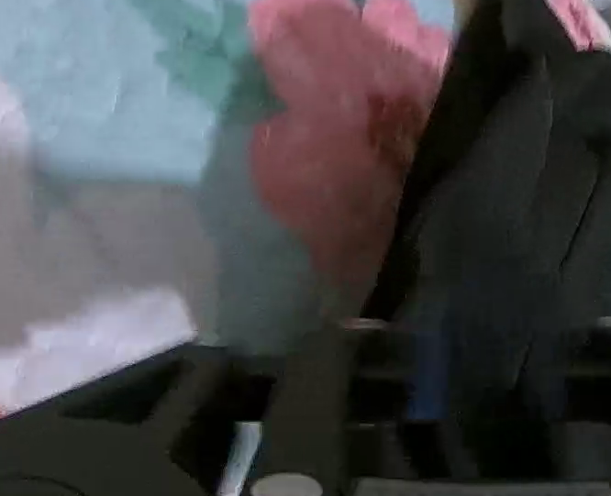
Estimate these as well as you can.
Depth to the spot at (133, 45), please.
8.0in

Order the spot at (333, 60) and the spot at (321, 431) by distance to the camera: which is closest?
The spot at (321, 431)

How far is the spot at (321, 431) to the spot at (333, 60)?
8.3in

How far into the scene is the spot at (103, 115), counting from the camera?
7.5in

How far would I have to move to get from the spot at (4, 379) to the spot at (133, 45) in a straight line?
4.2in

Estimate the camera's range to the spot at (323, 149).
9.6in

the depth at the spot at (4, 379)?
6.0in

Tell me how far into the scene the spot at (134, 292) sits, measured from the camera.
7.1in

